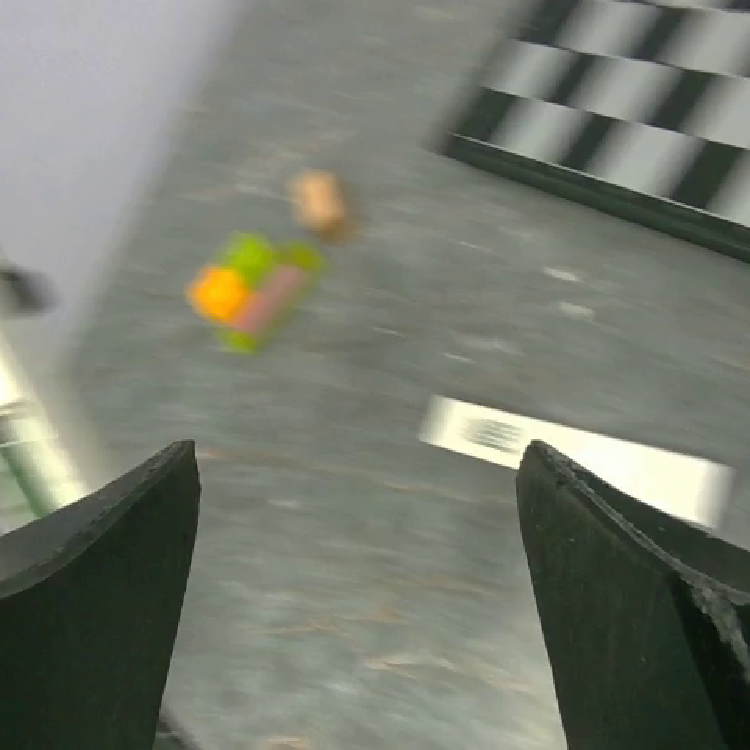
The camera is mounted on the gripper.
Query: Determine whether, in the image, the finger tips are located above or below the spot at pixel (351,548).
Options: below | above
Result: above
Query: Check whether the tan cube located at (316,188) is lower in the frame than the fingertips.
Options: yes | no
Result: no
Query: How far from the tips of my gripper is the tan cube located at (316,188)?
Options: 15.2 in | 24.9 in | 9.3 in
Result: 15.2 in
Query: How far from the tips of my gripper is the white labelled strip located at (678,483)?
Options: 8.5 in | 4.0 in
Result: 8.5 in
